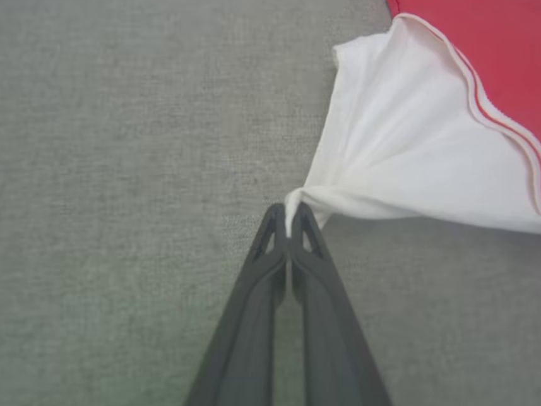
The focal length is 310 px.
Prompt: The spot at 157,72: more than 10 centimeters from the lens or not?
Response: Yes.

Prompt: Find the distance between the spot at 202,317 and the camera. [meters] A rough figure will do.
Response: It's roughly 0.12 meters from the lens.

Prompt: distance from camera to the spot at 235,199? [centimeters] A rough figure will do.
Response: 14 centimeters, roughly.

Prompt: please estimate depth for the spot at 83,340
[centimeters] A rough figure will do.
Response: Its depth is about 12 centimeters.

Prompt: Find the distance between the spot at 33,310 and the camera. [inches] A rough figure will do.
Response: 5 inches or so.

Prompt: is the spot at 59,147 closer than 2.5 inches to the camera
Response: No.

